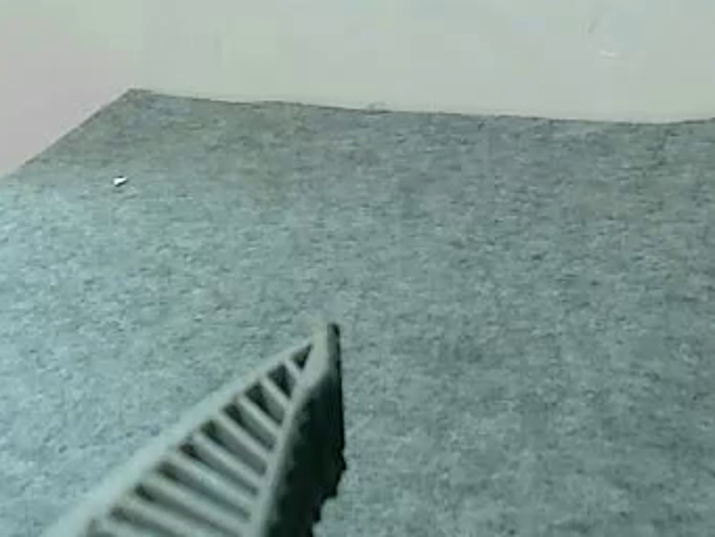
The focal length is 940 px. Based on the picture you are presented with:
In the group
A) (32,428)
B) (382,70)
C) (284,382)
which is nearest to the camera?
(284,382)

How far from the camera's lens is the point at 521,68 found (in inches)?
19.01

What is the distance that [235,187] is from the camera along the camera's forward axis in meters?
0.48

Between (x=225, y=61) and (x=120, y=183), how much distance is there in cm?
11.0

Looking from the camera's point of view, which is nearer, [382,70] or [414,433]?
[414,433]

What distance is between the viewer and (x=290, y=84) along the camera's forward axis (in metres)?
0.56

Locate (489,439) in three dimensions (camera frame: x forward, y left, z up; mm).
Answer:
(306, -42, -55)

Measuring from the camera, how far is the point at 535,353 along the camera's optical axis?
1.102 ft

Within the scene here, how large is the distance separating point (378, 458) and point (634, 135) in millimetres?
233

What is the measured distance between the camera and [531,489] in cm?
28.5

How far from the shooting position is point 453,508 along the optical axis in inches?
11.28

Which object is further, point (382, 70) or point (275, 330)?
point (382, 70)

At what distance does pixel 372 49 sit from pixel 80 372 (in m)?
0.24

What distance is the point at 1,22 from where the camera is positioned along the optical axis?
634 mm

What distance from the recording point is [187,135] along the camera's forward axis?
0.55 metres

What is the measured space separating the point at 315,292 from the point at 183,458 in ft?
0.97

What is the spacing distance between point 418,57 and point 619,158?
13.1cm

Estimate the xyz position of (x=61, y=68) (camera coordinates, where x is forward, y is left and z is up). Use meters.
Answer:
(0.633, 0.194, 0.132)

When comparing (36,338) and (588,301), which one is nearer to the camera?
(588,301)

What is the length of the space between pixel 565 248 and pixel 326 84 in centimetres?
21.4

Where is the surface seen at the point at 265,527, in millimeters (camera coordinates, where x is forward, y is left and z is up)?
(90, 8, -24)

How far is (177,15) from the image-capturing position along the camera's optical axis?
566mm

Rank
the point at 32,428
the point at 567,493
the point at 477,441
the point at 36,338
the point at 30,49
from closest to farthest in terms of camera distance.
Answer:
the point at 567,493, the point at 477,441, the point at 32,428, the point at 36,338, the point at 30,49
